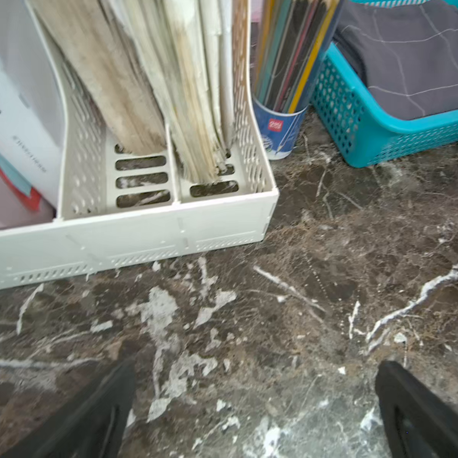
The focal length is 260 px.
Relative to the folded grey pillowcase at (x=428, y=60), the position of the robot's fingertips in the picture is lower.
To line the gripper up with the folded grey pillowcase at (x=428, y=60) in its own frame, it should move 223 mm to the right and 120 mm up.
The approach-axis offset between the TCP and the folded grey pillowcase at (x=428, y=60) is 324 mm.
